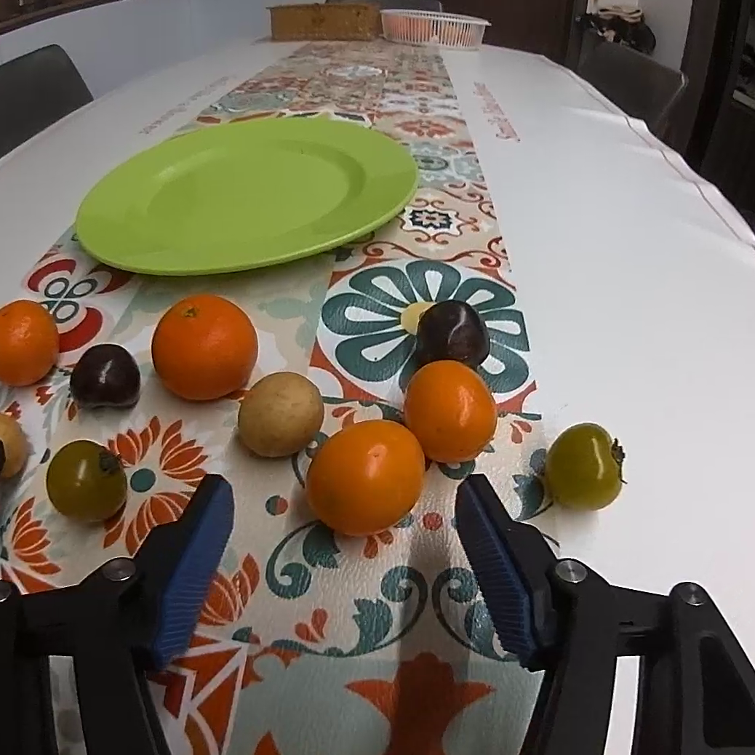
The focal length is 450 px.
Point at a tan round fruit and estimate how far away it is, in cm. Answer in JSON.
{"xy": [279, 417], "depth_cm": 13.5}
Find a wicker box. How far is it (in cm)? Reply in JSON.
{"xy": [340, 19], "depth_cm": 81.7}
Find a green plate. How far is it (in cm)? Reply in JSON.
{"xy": [230, 196], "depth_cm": 26.8}
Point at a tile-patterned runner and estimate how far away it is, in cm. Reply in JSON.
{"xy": [344, 669], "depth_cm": 10.3}
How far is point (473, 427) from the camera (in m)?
0.13
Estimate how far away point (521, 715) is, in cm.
8.9
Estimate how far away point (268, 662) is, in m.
0.10
